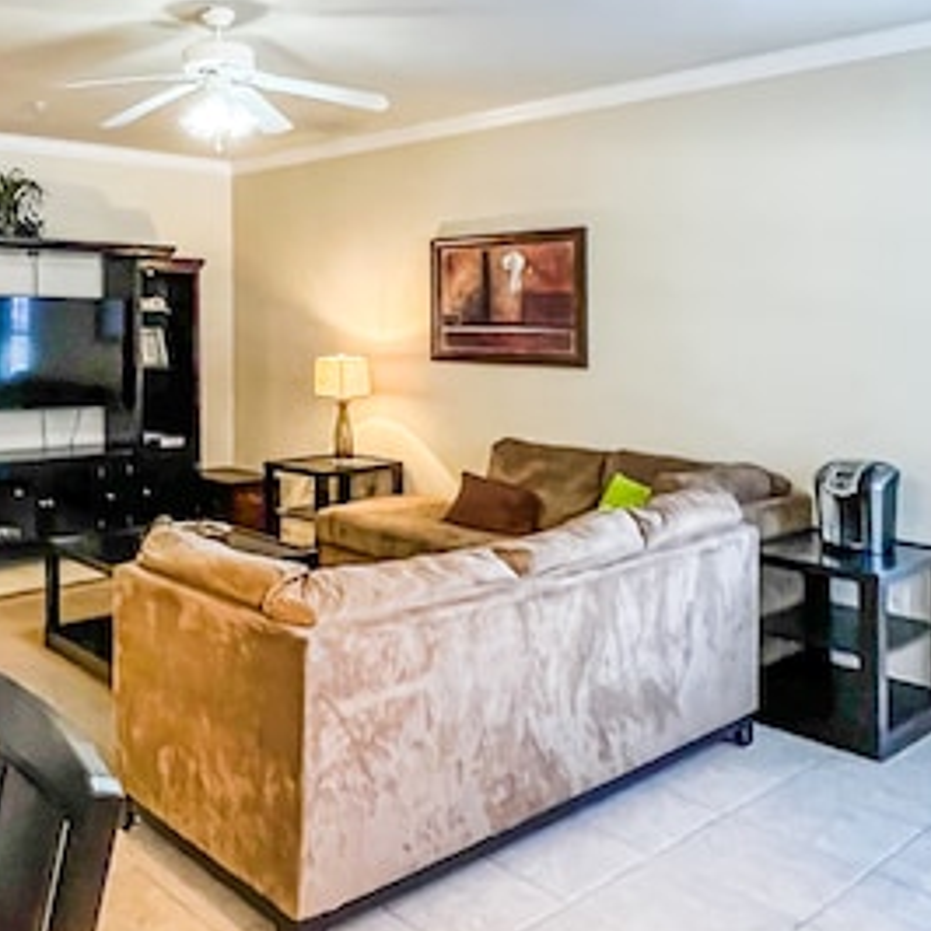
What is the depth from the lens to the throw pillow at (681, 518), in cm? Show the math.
Edge pixels: (639, 529), (738, 501)
Actual size across the view ≈ 33.5 cm
Apparent size = √((738 − 639)² + (529 − 501)²) = 103 px
Focal length ≈ 1150 px
Distance = focal length × actual size ÷ apparent size = 1150 × 33.5 ÷ 103 = 374.0 cm
